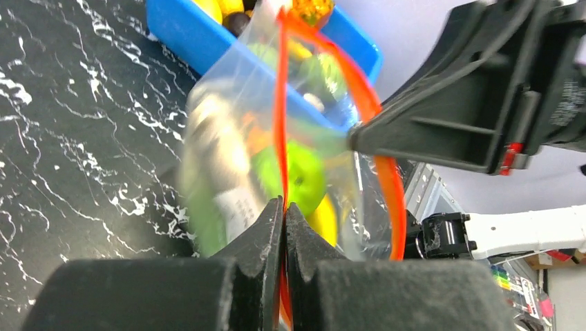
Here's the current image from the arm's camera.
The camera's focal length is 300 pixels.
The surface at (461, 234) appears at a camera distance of 0.470 m.
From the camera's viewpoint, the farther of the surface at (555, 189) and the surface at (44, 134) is the surface at (555, 189).
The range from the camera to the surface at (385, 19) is 0.618 m.
